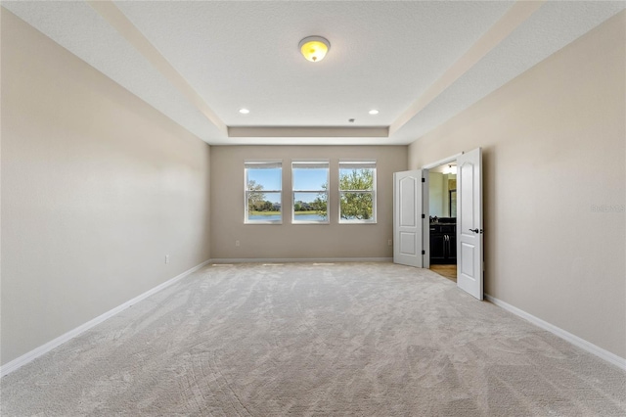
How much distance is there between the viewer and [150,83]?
10.2 ft

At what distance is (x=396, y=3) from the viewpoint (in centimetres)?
219

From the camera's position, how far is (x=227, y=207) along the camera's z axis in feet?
20.0

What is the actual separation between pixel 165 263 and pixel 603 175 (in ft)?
17.3

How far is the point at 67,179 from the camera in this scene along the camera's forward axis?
98.2 inches

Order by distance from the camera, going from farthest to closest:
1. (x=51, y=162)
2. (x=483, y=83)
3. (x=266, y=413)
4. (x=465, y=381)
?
1. (x=483, y=83)
2. (x=51, y=162)
3. (x=465, y=381)
4. (x=266, y=413)

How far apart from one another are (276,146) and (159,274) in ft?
11.6

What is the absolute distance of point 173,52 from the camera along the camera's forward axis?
112 inches

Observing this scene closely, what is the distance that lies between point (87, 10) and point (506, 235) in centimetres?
463

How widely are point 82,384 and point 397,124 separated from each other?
208 inches

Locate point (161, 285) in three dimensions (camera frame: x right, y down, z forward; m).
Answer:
(-2.32, 1.18, 4.08)

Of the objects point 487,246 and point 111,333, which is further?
point 487,246

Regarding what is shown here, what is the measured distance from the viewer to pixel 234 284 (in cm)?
433

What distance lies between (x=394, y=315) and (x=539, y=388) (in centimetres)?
136

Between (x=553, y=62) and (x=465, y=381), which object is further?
(x=553, y=62)

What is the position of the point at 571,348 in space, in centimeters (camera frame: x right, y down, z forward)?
(223, 121, 229)

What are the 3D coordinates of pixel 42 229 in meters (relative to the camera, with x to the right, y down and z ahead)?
(-2.30, 0.18, 2.26)

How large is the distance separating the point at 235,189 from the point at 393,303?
4.26m

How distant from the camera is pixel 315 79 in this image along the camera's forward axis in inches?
136

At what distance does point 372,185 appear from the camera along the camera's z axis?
630cm

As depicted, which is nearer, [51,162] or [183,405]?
[183,405]

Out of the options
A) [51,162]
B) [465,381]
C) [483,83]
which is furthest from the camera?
[483,83]

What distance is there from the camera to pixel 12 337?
201 cm
